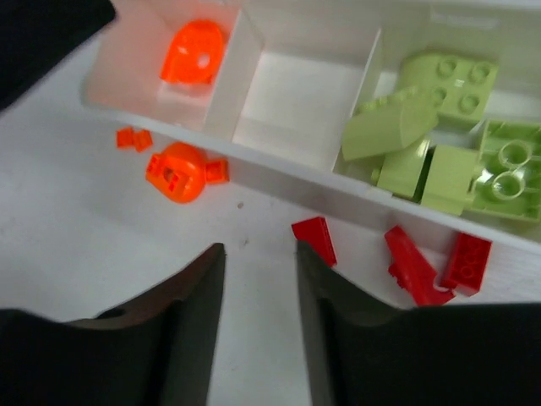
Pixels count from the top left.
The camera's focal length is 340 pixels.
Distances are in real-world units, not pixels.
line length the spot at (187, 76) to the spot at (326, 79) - 10.0 cm
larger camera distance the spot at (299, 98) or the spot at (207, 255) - the spot at (299, 98)
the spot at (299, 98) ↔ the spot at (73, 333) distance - 21.0 cm
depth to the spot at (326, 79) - 22.1 cm
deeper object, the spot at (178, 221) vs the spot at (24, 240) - the spot at (24, 240)
